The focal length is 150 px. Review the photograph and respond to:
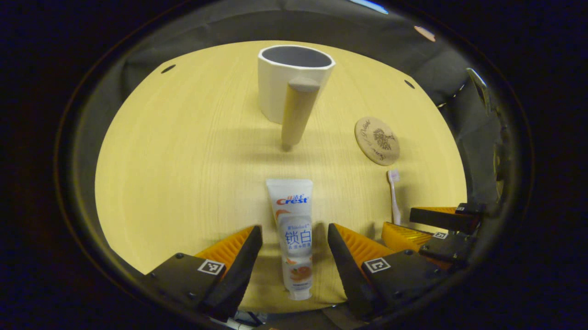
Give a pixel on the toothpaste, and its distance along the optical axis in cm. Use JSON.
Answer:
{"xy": [294, 233], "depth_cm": 14.4}

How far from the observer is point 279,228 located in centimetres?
14.8

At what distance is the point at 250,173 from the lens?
0.590ft

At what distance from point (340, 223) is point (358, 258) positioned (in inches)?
3.89

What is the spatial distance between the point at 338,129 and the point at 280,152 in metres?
0.103

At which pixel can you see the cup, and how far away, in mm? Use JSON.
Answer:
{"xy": [294, 82], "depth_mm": 96}

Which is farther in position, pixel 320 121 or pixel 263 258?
pixel 320 121

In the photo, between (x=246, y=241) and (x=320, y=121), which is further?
(x=320, y=121)

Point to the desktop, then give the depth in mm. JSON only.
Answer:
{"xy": [183, 160], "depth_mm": 170}

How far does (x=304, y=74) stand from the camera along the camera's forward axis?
0.116 meters

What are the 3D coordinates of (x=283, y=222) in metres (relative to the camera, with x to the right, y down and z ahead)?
(-0.011, 0.066, 0.149)

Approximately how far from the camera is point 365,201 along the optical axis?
192mm

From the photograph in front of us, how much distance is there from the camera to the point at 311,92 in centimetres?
9.9

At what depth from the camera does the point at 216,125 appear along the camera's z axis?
0.191m

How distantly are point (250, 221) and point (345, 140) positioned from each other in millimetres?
189

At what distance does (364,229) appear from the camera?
179 mm

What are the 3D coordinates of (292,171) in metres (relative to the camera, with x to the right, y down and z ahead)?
(-0.001, 0.003, 0.188)

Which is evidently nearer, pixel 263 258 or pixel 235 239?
pixel 235 239

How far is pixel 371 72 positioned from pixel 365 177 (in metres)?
0.398

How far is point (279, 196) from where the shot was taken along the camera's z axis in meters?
0.163
